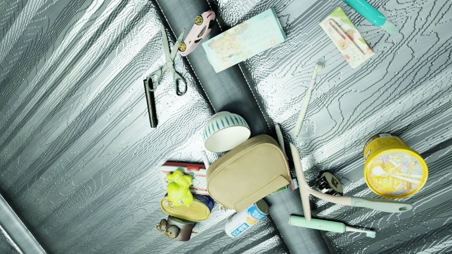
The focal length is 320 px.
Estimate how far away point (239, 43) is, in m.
0.688
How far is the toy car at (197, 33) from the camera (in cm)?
73.0
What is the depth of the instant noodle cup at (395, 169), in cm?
71.2
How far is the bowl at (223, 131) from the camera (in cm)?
78.8
